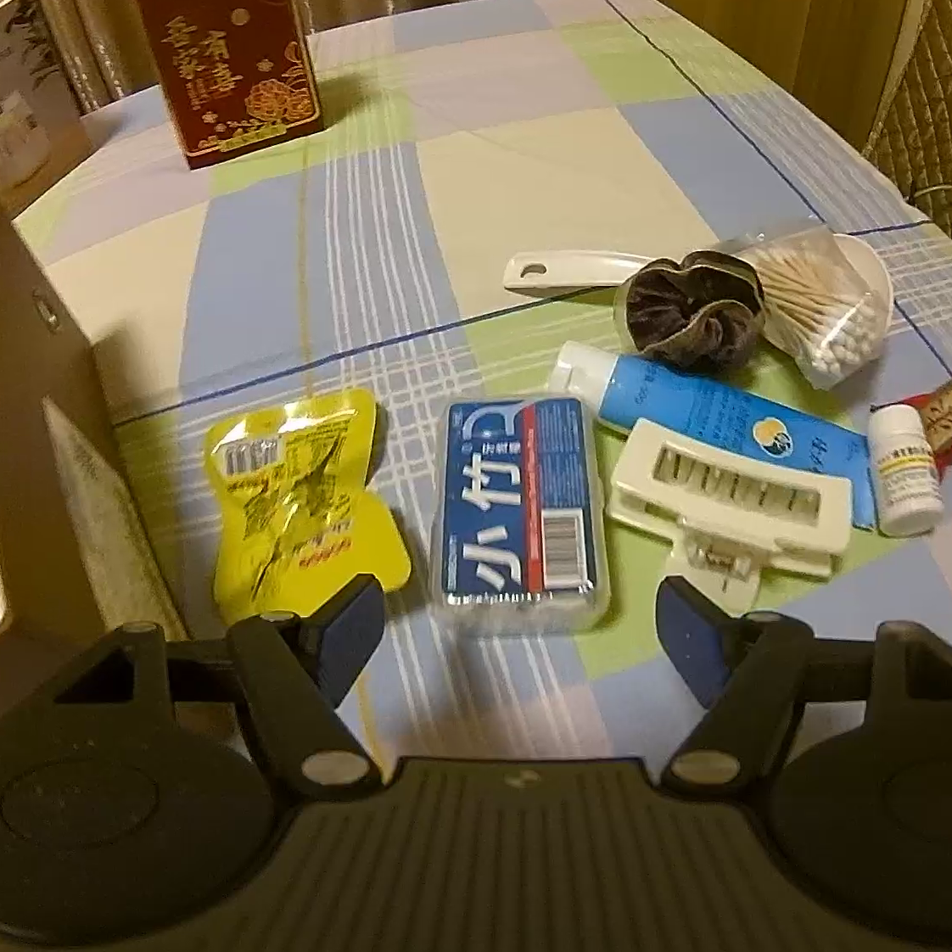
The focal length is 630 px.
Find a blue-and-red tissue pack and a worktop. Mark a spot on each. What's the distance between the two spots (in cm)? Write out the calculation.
Blue-and-red tissue pack: pixel (519, 513), depth ≈ 20.1 cm
Worktop: pixel (534, 148), depth ≈ 37.6 cm
Difference in the image plane ≈ 20.7 cm
Depth difference = 37.6 - 20.1 = 17.5 cm
Distance = √(difference in the image plane² + depth difference²) = √(20.7² + 17.5²) = 27.1 cm
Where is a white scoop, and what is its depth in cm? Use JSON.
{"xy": [577, 271], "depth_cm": 29.2}
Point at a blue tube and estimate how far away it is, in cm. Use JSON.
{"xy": [704, 411], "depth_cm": 23.2}
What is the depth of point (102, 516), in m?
0.18
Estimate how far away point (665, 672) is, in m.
0.20
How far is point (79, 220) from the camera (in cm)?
37.5
